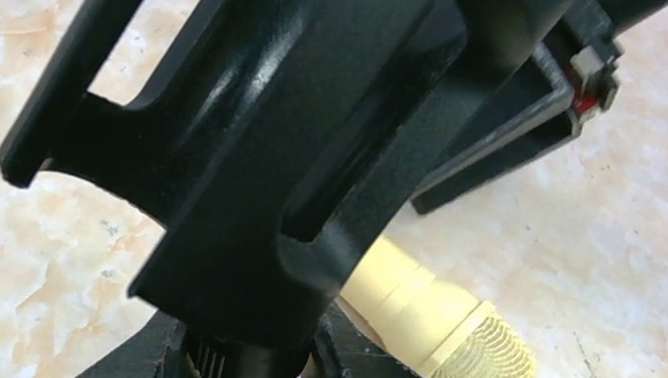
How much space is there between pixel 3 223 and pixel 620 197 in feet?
1.167

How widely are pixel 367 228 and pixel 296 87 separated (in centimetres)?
2.9

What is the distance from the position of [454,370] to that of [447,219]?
12.3 cm

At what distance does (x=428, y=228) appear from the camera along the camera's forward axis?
328 millimetres

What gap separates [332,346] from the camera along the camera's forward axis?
103 millimetres

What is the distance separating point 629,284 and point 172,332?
1.010ft

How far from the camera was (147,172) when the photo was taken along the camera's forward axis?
0.077 m

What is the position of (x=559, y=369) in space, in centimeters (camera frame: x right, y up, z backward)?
(10.9, -8.8, -29.6)

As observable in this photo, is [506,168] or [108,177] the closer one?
[108,177]

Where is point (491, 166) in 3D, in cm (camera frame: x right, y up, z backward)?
(7.6, 1.0, -29.9)

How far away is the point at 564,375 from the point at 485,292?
0.053 m

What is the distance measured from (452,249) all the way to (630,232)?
0.120m

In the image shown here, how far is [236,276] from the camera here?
0.081m

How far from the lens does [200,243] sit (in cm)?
7.7

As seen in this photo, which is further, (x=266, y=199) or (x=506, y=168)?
(x=506, y=168)

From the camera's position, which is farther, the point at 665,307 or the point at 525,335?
the point at 665,307

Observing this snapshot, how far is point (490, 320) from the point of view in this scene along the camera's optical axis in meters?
0.242

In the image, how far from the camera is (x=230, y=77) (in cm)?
7.7

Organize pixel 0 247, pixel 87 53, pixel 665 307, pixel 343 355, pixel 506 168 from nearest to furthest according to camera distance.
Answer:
pixel 87 53 < pixel 343 355 < pixel 0 247 < pixel 506 168 < pixel 665 307

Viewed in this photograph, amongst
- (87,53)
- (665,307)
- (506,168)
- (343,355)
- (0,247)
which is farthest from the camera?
(665,307)

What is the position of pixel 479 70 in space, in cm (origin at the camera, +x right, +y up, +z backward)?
(2.1, 1.7, -9.0)

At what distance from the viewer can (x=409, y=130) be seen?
0.087 metres

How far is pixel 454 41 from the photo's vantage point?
8.6 centimetres
